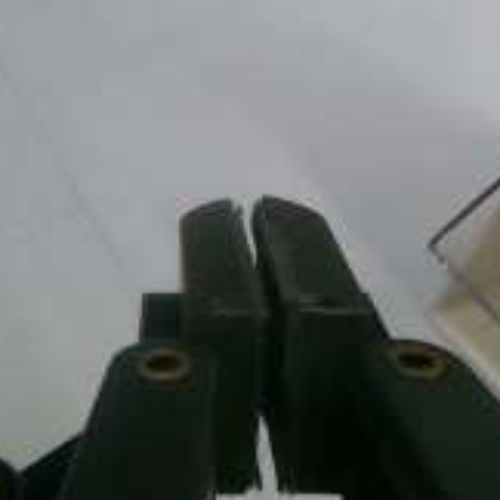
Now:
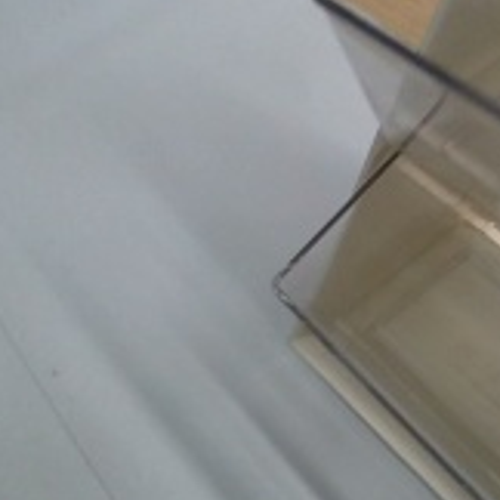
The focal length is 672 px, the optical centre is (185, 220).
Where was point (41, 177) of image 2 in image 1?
[170, 134]
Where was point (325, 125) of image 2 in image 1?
[471, 91]
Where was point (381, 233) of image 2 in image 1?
out of view
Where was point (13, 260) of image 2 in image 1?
[142, 215]
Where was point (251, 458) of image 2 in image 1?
hidden
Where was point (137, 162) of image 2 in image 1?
[268, 123]
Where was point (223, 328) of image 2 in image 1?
hidden
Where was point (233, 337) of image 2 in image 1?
hidden
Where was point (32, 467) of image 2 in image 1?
hidden
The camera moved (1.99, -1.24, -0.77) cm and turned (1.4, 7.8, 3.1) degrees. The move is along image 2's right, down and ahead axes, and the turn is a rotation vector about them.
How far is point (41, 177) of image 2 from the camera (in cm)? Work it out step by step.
Same point in image 1: (170, 134)
Lens distortion: small
With the camera's turn undone = (170, 134) rotated by (-1.4, -7.8, -3.1) degrees = (74, 153)
Disparity in x = 74 - 41 = 33 px
Pixels from centre = 74 - 185 = -111 px
Depth = (focal length * move right - pixels from centre * move ahead) / disparity = (672 * 1.99 - (-111) * (-0.77)) / 33 = (1337.28 - 85.47) / 33 = 1251.81 / 33 = 37.9 cm
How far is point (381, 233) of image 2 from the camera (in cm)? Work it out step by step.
Same point in image 1: out of view, so can't triangulate
Depth by eye ≈ 28.1 cm
